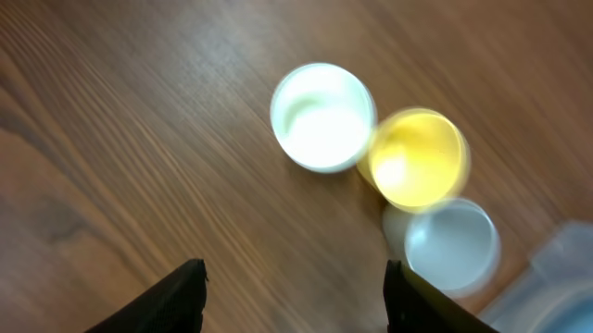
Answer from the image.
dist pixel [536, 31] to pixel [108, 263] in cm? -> Best guess: 50.6 cm.
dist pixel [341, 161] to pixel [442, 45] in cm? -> Best guess: 19.0 cm.
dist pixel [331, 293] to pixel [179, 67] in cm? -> Best guess: 27.8 cm.
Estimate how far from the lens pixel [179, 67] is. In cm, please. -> The camera is 29.1 cm from pixel [179, 67].
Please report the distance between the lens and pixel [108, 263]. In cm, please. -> Estimated at 29.9 cm.
